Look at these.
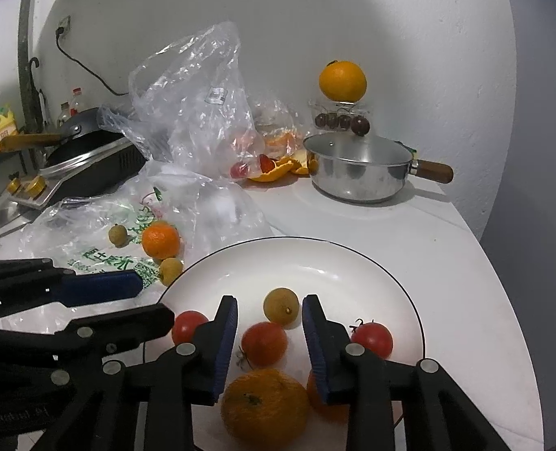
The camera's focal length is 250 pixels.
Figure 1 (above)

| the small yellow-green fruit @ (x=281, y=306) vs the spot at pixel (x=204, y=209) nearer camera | The small yellow-green fruit @ (x=281, y=306). |
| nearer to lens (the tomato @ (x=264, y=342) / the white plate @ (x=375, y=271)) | The tomato. |
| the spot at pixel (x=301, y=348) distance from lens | 15 cm. |
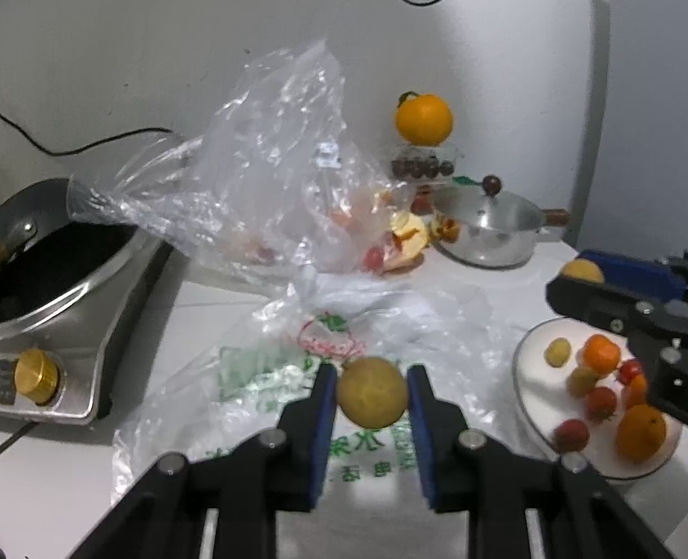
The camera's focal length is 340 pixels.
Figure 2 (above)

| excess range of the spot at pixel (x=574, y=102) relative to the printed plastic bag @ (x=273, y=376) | 36 cm. |
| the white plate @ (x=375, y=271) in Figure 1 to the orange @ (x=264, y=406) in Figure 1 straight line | 13 cm. |
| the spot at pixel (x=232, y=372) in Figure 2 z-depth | 26 cm. |
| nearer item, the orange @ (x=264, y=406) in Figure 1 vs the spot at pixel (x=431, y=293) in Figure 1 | The orange @ (x=264, y=406) in Figure 1. |
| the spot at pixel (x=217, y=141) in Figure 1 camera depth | 35 cm. |
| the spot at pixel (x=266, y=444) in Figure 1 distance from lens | 8 cm. |
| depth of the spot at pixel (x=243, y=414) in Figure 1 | 8 cm. |
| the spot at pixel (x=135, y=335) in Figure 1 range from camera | 9 cm. |
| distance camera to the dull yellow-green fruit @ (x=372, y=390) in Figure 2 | 10 cm. |
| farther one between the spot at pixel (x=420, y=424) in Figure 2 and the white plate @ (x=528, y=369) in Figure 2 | The white plate @ (x=528, y=369) in Figure 2. |
